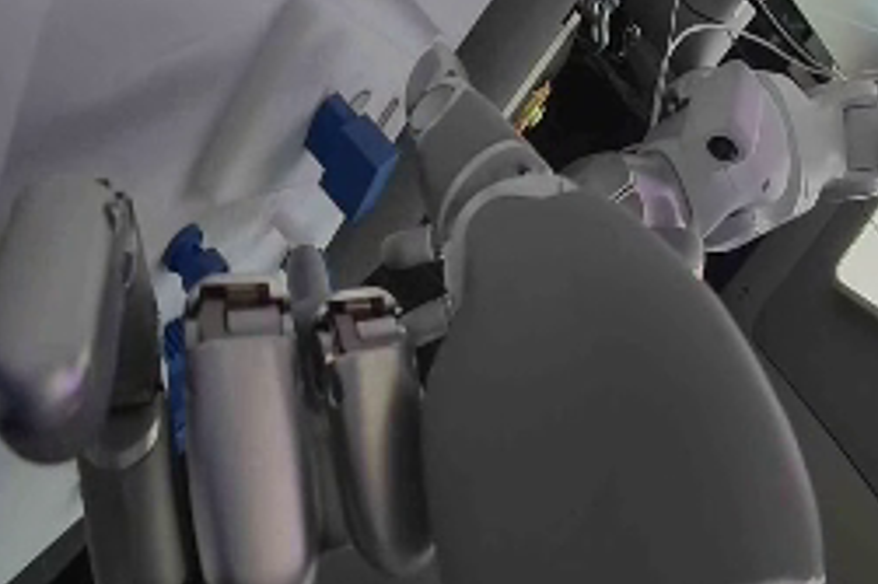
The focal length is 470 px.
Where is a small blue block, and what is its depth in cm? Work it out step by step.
Position in the image: (355, 159)
Edges: (323, 178), (377, 124)
Size in pixels = √((377 - 323)² + (178 - 124)²) = 76 px
Actual size ≈ 2.1 cm
Distance = focal length × actual size / size in pixels = 470 × 2.1 / 76 = 13.0 cm
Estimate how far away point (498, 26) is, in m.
0.334
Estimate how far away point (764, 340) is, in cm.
213.6
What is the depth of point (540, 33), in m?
0.535
